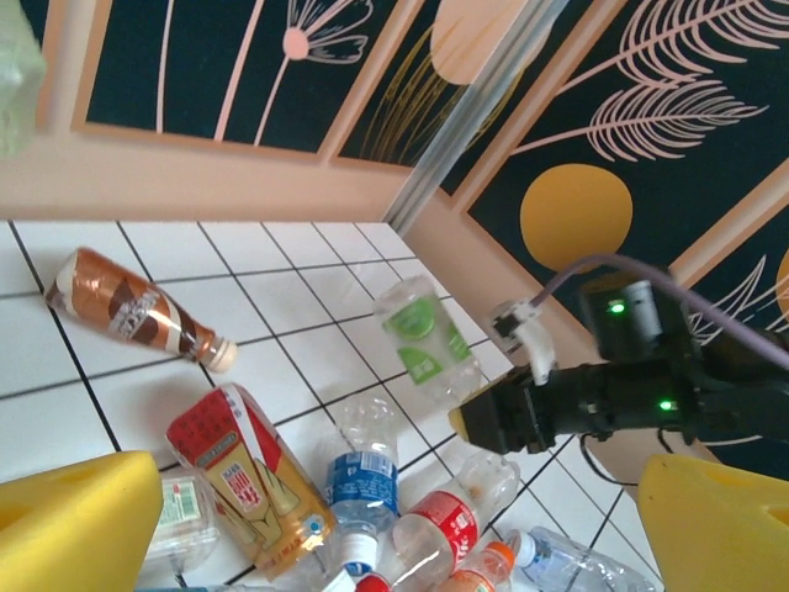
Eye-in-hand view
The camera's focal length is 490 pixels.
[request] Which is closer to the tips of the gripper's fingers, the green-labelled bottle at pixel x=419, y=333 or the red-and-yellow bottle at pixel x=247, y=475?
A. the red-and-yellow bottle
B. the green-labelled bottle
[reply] A. the red-and-yellow bottle
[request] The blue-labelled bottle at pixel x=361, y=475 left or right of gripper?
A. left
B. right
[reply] A. left
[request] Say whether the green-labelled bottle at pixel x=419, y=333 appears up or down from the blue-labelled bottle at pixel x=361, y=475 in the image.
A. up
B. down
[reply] A. up
